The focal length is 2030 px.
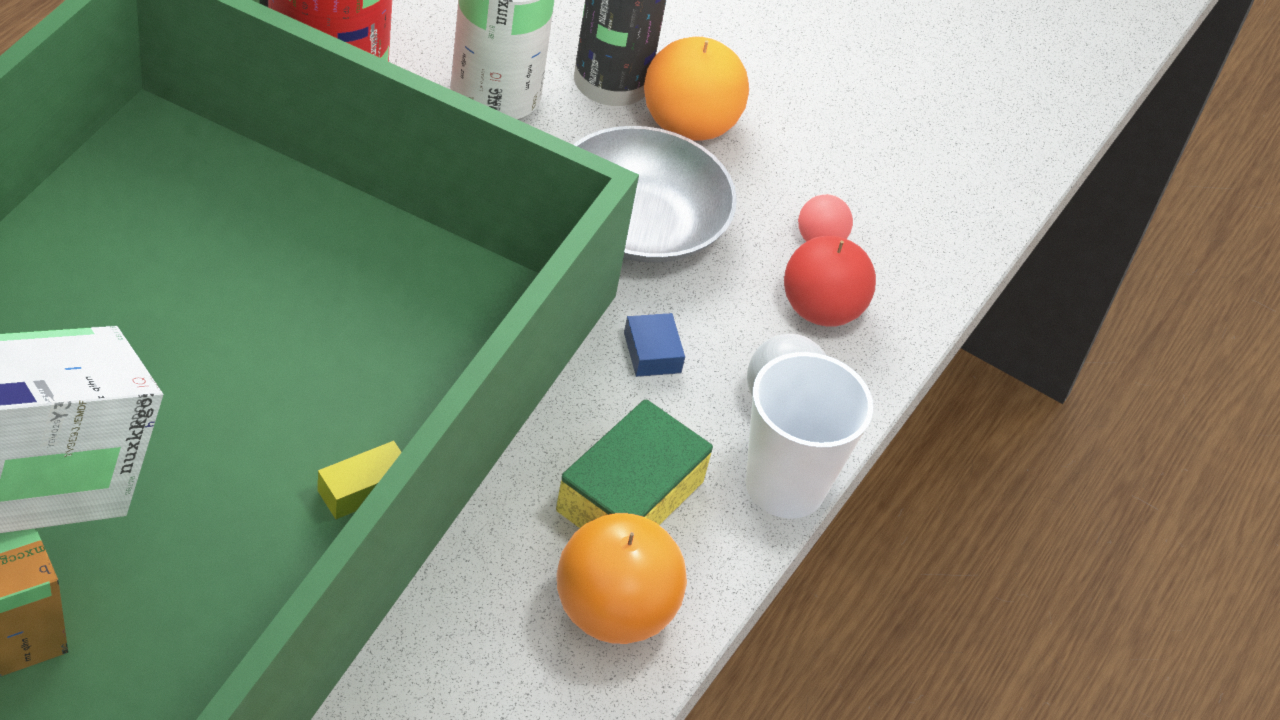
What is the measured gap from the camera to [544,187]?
1.362 m

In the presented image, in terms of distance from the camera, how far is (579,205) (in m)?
1.358

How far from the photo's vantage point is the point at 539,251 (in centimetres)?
140.7

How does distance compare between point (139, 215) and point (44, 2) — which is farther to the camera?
point (44, 2)

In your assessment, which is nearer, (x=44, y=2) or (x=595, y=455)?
(x=595, y=455)

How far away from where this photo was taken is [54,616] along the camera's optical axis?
1143 millimetres

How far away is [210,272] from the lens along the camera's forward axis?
4.531 ft

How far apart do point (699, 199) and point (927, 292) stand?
0.588 ft

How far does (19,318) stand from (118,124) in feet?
0.638

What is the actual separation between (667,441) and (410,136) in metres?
0.286

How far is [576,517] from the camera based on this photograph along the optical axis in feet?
4.203

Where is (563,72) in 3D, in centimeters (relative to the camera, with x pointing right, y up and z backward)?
(-5.9, 22.3, -156.8)

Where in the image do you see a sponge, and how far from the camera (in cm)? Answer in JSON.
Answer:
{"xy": [635, 469], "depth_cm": 127.6}

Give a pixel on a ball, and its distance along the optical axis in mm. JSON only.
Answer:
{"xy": [825, 217], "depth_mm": 1452}

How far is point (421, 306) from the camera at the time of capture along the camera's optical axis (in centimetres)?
138.7

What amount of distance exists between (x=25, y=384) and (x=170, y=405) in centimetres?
21.9

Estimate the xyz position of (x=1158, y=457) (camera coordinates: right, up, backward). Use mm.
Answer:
(609, -114, -2378)

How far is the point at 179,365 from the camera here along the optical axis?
1.325 metres
